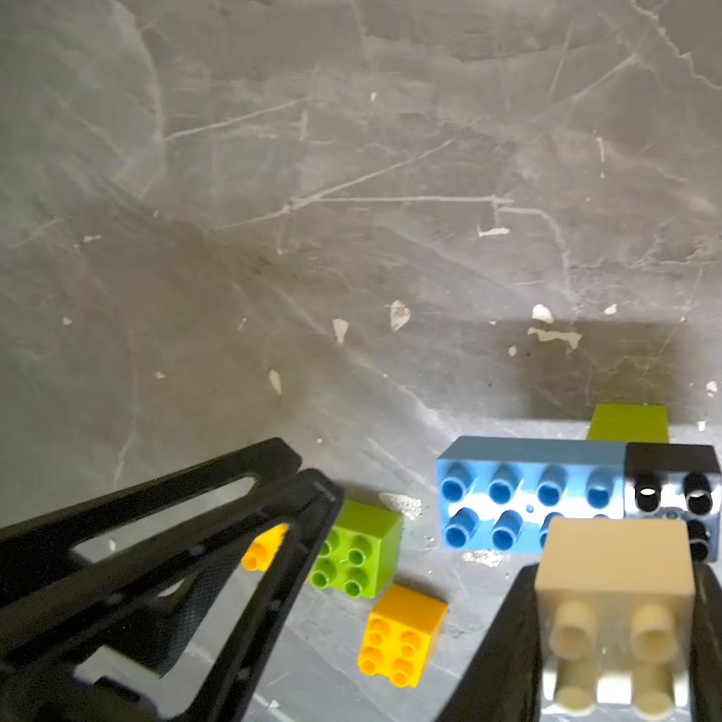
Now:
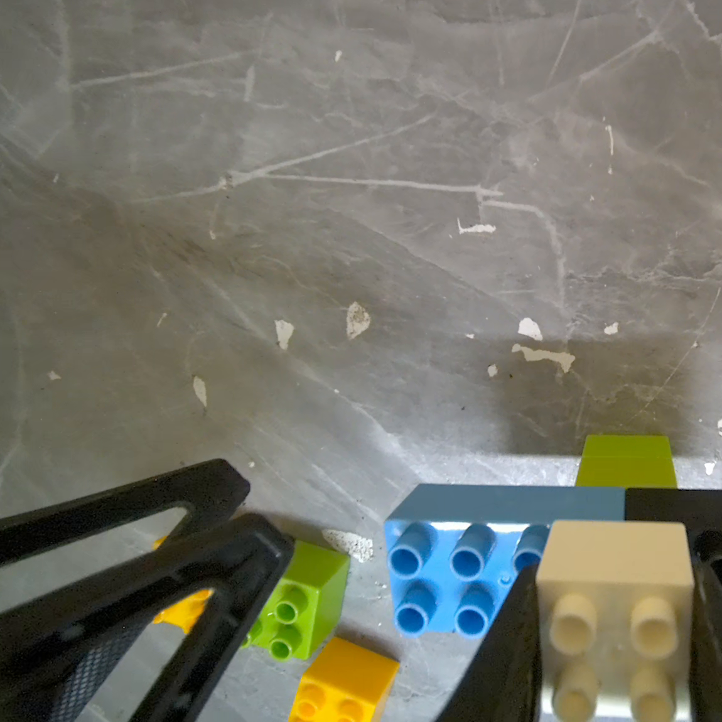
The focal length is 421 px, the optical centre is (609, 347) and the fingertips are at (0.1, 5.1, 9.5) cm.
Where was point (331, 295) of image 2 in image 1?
[377, 295]
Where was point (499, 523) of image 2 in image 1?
[524, 462]
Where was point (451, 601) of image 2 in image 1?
[487, 524]
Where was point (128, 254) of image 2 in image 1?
[214, 272]
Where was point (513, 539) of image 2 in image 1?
[536, 475]
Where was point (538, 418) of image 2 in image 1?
[553, 389]
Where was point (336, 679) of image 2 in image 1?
[397, 615]
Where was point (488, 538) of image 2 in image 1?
[516, 473]
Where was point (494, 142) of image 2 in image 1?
[504, 158]
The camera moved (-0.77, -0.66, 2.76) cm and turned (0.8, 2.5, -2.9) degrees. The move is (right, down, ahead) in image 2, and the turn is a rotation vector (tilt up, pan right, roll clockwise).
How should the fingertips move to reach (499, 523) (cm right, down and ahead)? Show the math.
In image 1: (524, 462)
Lens distortion: small
With the camera's turn undone = (524, 462) rotated by (-0.8, -2.5, 2.9) degrees = (498, 465)
Shift in y = 465 - 523 = -58 px
Pixels from centre = 465 - 347 = 118 px
Depth = (focal length · move down - pixels from centre · move ahead) / shift = (421 · (-0.66) - 118 · 2.76) / (-58) = (-277.86 - 325.68) / (-58) = -603.54 / (-58) = 10.4 cm
Right of the camera ≈ -2.7 cm
Down from the camera ≈ 4.1 cm
From the fingertips = (right, down, depth) - fingertips = (-2.7, 4.1, 10.4) - (0.1, 5.1, 9.5) = (-2.8, -1.0, 0.9) cm
Between the fingers? maybe
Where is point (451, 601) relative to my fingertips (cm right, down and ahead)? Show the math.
In image 1: (487, 524)
Lens distortion: small
With the camera's turn undone = (487, 524) rotated by (-0.8, -2.5, 2.9) degrees = (457, 527)
Shift in y = 527 - 601 = -74 px
Pixels from centre = 527 - 347 = 180 px
Depth = (focal length · move down - pixels from centre · move ahead) / shift = (421 · (-0.66) - 180 · 2.76) / (-74) = (-277.86 - 496.8) / (-74) = -774.66 / (-74) = 10.5 cm
Right of the camera ≈ -4.0 cm
Down from the camera ≈ 5.9 cm
From the fingertips = (right, down, depth) - fingertips = (-4.0, 5.9, 10.5) - (0.1, 5.1, 9.5) = (-4.1, 0.8, 1.0) cm
Between the fingers? maybe
